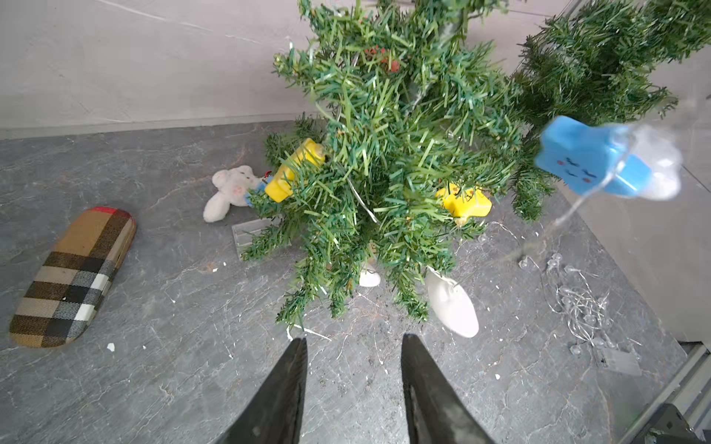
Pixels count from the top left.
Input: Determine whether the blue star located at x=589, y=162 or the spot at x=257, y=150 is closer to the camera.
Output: blue star located at x=589, y=162
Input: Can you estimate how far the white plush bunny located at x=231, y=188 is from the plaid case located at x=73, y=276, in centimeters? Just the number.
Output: 19.8
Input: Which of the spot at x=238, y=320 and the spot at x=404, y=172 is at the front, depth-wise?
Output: spot at x=404, y=172
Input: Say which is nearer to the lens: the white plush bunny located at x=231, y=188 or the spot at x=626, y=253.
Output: white plush bunny located at x=231, y=188
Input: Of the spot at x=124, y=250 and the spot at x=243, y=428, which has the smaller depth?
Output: spot at x=243, y=428
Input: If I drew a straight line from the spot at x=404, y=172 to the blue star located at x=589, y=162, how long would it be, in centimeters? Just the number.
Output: 11.1
